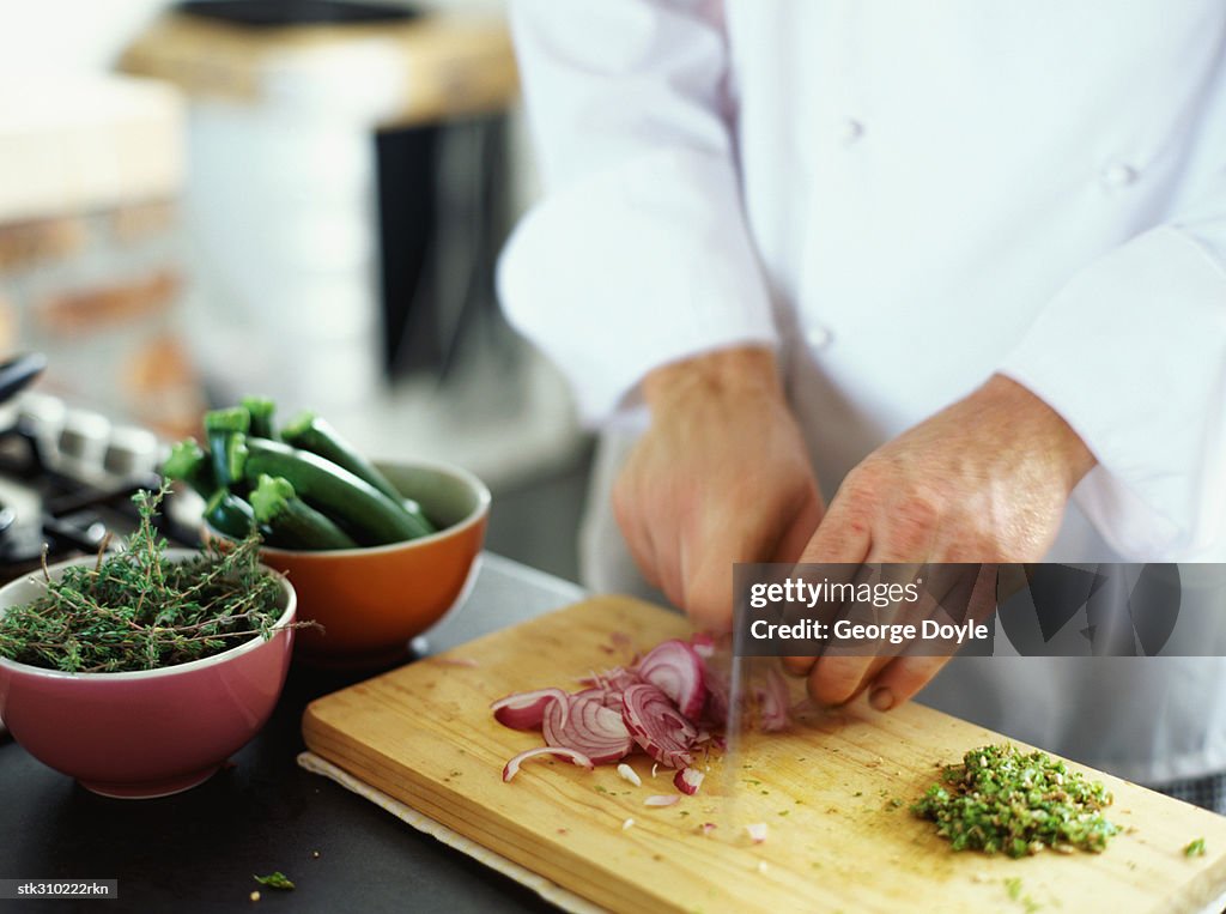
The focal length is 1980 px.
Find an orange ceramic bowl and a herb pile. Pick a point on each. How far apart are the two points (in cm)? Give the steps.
Orange ceramic bowl: at (389, 573), depth ≈ 82.1 cm
Herb pile: at (1017, 804), depth ≈ 72.6 cm
Difference in the image plane ≈ 25.4 cm
Depth difference = 82.1 − 72.6 = 9.5 cm
Straight-line distance = √(difference in the image plane² + depth difference²) = √(25.4² + 9.5²) = 27.1 cm
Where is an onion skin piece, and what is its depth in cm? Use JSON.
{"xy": [545, 751], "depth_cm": 77.0}
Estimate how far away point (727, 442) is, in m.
0.888
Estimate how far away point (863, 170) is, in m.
0.940
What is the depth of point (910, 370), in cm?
95.1
